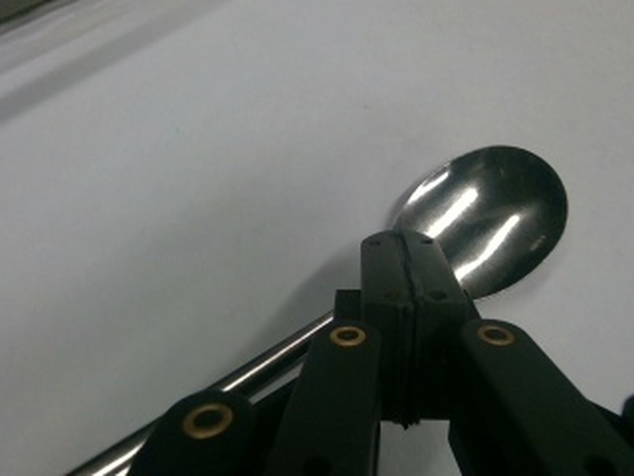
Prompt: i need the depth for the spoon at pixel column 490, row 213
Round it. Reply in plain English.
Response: The spoon at pixel column 490, row 213 has a depth from the camera of 11 centimeters.

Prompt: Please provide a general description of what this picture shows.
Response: The picture shows a black robotic gripper positioned over the neck of a shiny metal spoon that is on a plain, pale surface.

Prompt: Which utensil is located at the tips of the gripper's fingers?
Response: A shiny metal spoon

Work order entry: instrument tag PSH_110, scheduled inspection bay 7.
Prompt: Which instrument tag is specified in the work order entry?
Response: The specified instrument tag is PSH_110.

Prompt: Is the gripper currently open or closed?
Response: The gripper is closed, with its fingertips together.

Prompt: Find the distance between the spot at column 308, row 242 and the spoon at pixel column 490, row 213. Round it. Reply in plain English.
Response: Taking depth into account, the spot at column 308, row 242 and the spoon at pixel column 490, row 213 are 5 centimeters apart.

